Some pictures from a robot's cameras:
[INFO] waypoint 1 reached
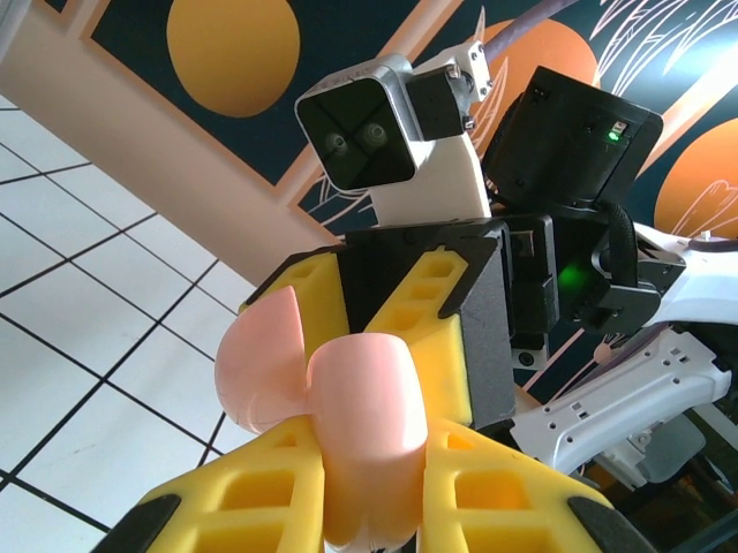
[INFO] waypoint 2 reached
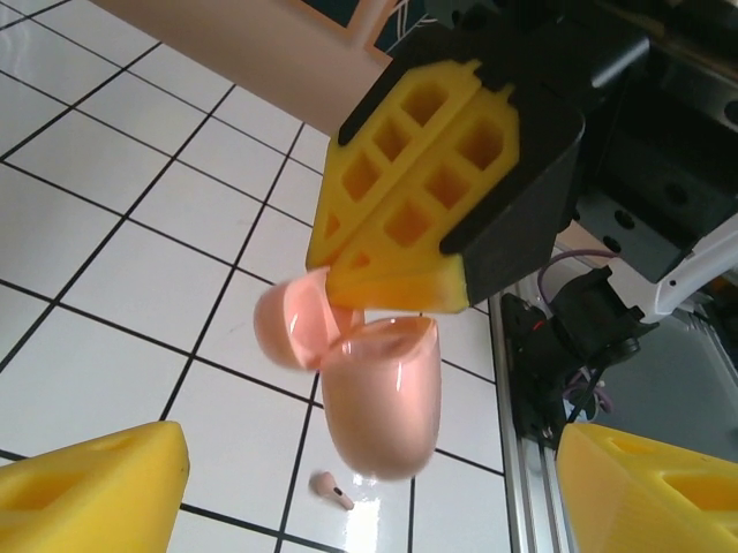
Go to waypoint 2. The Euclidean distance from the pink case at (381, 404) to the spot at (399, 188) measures 52 millimeters.
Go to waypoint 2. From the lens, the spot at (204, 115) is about 524 millimeters away.
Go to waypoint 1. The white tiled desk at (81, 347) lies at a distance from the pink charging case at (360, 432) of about 374 millimeters.
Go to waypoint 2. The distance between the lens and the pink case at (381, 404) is 85 millimeters.
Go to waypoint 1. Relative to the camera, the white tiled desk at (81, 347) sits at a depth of 367 millimeters.
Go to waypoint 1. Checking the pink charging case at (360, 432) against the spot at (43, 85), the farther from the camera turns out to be the spot at (43, 85).
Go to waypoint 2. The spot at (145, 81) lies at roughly 510 millimeters from the camera.
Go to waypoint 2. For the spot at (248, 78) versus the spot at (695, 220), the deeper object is the spot at (248, 78).
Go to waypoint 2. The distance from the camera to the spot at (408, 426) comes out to 87 millimeters.
